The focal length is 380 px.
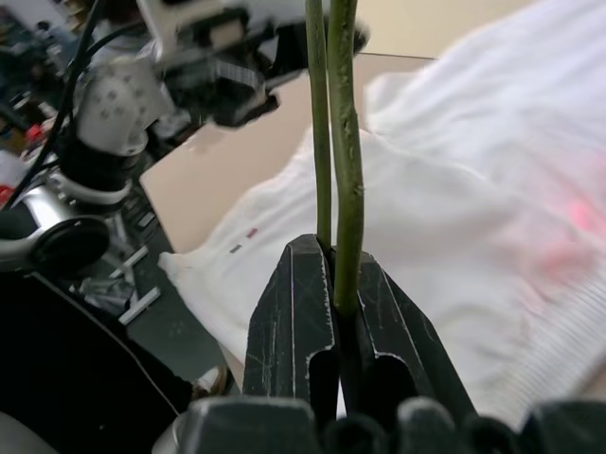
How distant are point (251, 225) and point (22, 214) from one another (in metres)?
0.201

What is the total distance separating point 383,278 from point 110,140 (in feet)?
0.935

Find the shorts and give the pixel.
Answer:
(454,218)

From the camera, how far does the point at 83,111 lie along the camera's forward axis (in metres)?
0.276

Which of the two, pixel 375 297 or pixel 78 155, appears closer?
pixel 375 297

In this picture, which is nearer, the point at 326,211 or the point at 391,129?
the point at 326,211

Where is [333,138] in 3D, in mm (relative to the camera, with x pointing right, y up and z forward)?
(6, 14, 62)

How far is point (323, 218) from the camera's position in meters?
0.089

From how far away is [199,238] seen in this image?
0.449m

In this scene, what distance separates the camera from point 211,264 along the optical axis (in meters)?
0.393

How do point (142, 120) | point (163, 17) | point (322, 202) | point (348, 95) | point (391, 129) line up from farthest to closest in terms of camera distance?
point (391, 129)
point (142, 120)
point (163, 17)
point (322, 202)
point (348, 95)

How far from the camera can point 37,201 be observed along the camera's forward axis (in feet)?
1.012

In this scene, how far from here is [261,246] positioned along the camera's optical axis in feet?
1.226

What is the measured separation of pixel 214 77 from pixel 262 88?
0.030 meters

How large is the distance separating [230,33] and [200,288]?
0.247 m

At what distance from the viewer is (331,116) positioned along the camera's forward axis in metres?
0.062

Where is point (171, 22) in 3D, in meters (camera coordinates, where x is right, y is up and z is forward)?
(-0.070, 0.112, 0.203)

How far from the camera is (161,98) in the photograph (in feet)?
0.919
